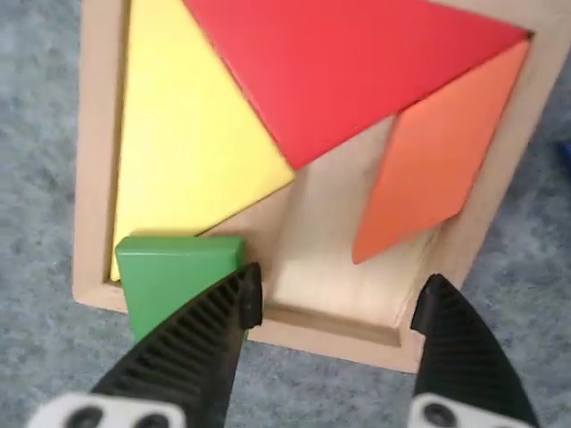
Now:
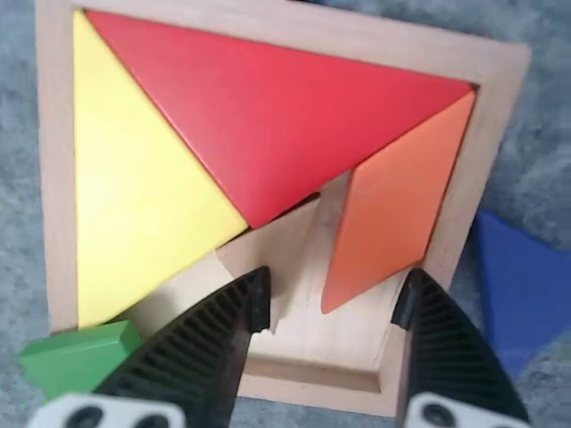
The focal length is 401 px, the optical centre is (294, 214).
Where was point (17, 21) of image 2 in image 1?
out of view
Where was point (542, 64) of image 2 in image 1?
out of view
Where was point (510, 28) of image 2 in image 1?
out of view
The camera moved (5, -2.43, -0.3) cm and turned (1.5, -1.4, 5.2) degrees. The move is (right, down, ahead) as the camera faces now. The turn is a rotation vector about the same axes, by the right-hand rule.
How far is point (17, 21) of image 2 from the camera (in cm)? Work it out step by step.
Same point in image 1: out of view, so can't triangulate
Depth by eye ≈ 10.3 cm
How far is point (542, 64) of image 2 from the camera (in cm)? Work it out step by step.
Same point in image 1: out of view, so can't triangulate
Depth by eye ≈ 10.6 cm
